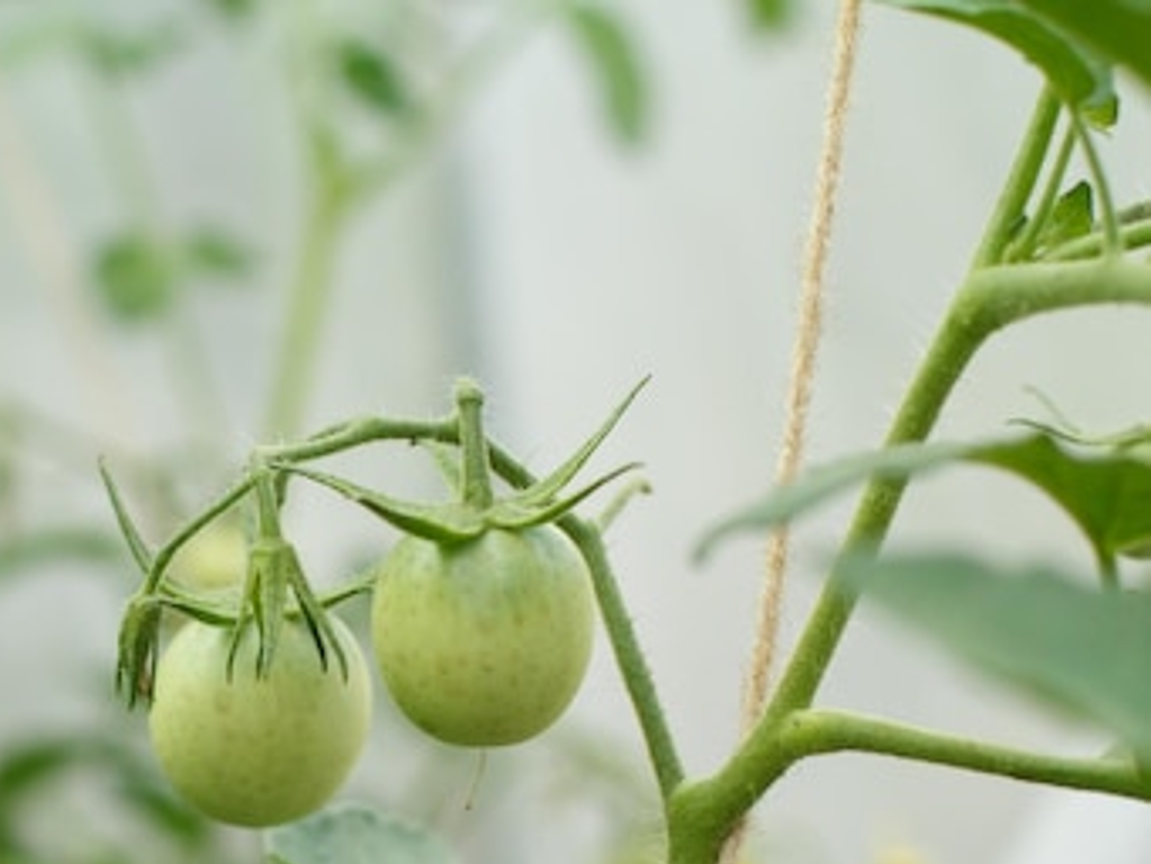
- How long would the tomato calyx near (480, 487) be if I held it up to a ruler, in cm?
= 4.6
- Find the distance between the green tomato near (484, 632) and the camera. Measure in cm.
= 52.4
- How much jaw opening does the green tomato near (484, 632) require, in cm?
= 2.9
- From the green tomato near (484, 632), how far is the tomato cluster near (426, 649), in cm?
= 0.8
